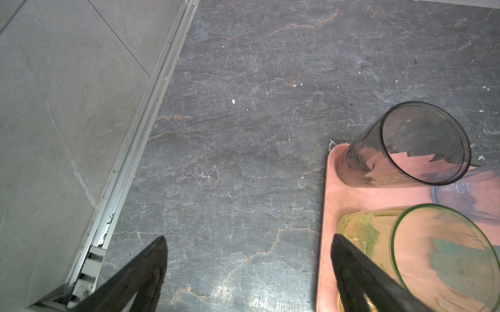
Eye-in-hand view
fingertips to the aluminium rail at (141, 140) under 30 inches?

yes

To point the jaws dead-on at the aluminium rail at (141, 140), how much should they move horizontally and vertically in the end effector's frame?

8.4 inches to the left, then 2.1 inches down

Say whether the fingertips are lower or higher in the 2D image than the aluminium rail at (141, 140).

lower

